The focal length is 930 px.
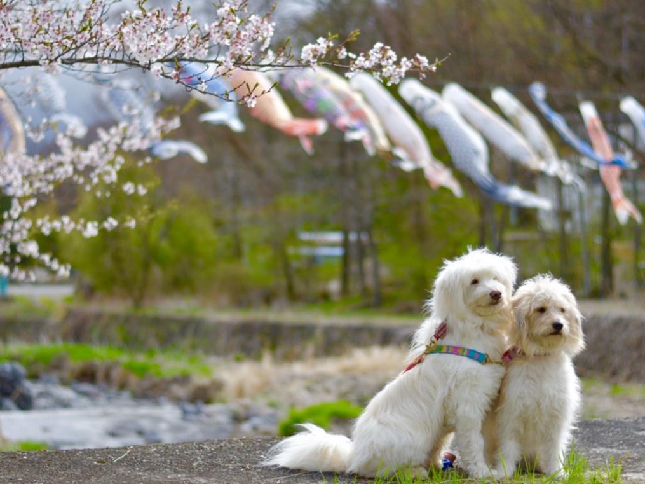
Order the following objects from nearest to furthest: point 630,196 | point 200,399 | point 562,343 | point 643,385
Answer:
point 562,343, point 643,385, point 200,399, point 630,196

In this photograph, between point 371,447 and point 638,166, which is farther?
point 638,166

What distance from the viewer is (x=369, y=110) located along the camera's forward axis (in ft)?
40.2

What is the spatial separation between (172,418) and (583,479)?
994cm

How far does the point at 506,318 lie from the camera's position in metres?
4.64

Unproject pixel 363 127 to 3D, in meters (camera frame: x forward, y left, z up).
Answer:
(12.22, -0.54, 1.51)

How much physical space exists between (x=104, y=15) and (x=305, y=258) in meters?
18.7

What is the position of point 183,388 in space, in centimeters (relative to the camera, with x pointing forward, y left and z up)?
(1536, 231, -242)

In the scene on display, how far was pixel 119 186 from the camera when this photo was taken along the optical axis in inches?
403

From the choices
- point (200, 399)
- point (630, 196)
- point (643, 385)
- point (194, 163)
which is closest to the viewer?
point (643, 385)

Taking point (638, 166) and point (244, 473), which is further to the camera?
point (638, 166)

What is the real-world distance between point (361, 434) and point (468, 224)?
50.4ft

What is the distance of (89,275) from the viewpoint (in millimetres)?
21999

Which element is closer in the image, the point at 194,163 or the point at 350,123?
the point at 350,123

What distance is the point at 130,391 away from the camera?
16.3 m

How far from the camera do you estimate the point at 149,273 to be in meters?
21.9

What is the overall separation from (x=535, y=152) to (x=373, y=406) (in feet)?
31.4

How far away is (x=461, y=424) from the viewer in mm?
4490

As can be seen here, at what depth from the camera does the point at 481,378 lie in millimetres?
4495

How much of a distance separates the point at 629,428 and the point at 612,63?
12544 mm

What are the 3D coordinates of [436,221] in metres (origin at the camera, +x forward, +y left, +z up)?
(20.04, -2.46, 0.45)

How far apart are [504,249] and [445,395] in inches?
608

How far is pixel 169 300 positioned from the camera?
72.1 ft
